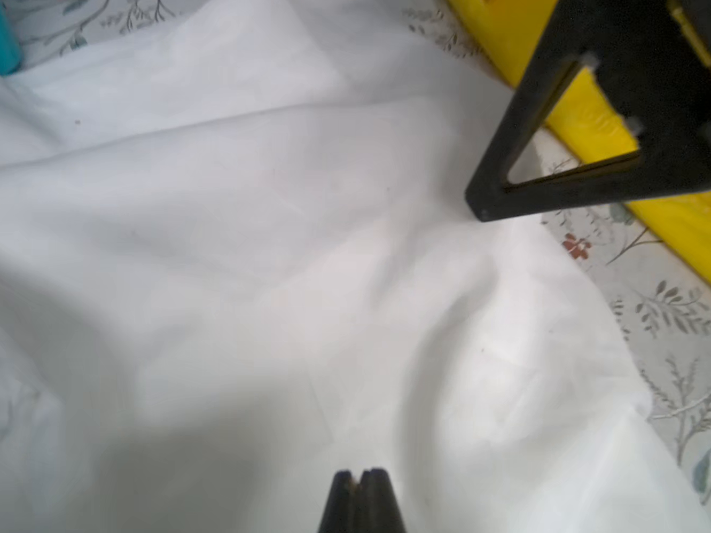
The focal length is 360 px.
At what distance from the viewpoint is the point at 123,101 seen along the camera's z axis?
0.222 metres

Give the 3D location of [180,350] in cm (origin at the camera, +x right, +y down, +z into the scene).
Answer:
(-7.5, 3.4, 15.2)

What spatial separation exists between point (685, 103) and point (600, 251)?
0.160m

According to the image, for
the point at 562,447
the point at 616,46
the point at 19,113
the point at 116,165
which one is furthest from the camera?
the point at 19,113

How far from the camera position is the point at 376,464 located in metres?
0.150

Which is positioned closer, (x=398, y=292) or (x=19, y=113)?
(x=398, y=292)

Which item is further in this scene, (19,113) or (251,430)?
(19,113)

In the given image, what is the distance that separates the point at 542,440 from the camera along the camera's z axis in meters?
0.141

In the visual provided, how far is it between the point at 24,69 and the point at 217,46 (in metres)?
0.116

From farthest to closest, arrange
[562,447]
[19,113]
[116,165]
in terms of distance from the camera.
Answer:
[19,113] → [116,165] → [562,447]

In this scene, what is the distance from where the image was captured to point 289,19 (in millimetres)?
265

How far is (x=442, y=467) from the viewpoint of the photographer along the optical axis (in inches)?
5.55

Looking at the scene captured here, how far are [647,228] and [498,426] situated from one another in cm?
18.2

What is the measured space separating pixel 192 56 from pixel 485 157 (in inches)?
8.19

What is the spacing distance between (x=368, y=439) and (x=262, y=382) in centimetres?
5.2

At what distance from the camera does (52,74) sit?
227 mm

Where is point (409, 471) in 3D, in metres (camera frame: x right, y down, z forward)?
(0.023, 0.080, 0.145)

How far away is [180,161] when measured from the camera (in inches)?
6.93

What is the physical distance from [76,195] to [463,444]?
19.1cm

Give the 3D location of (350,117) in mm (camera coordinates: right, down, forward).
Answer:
(-3, -80, 211)

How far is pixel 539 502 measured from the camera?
13.2 cm

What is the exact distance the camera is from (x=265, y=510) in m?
0.144
